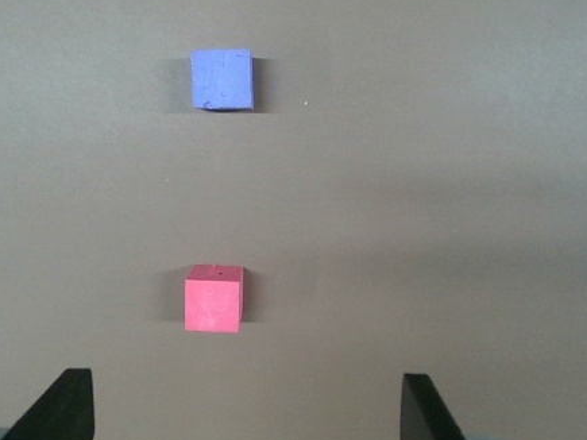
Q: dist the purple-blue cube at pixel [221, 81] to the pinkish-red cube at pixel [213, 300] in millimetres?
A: Just about 235 millimetres.
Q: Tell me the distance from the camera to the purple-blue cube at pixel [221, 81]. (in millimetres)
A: It's 534 millimetres away.
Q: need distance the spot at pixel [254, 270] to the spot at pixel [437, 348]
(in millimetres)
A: Around 248 millimetres.
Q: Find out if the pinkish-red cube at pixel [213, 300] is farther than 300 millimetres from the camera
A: yes
